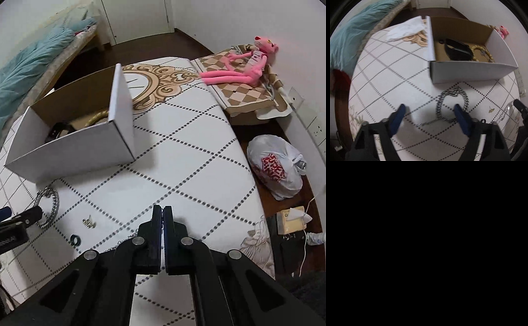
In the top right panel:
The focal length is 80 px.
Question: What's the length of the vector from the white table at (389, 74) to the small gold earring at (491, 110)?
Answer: Around 0.229 m

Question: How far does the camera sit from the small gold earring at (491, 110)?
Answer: Around 0.111 m

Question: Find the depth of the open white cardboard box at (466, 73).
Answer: Around 0.095 m

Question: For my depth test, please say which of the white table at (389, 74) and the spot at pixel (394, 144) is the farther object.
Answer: The white table at (389, 74)

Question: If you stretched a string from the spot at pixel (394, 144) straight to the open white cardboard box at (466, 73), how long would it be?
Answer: Around 0.177 m

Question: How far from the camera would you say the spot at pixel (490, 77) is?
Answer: Around 0.112 m

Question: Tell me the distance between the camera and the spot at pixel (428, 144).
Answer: Around 0.101 m

